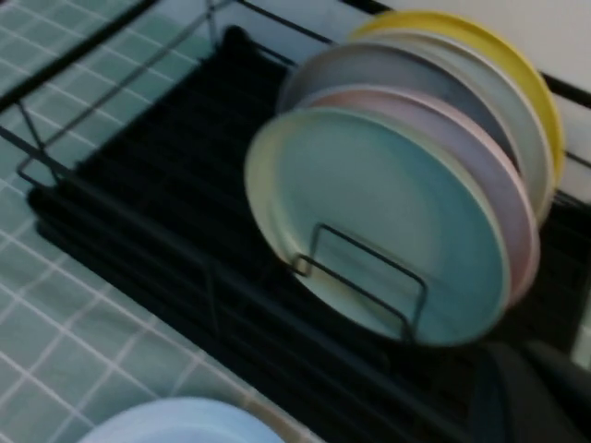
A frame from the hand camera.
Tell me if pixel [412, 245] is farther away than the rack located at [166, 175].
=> No.
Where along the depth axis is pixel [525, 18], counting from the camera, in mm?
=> The depth of pixel [525, 18] is 446 millimeters.
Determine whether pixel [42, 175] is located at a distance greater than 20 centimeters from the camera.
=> Yes.
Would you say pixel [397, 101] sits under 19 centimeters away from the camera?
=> No.
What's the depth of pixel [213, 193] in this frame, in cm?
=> The distance from the camera to pixel [213, 193] is 52.7 centimeters.
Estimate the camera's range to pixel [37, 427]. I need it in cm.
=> In camera coordinates, pixel [37, 427] has a depth of 40.4 centimeters.
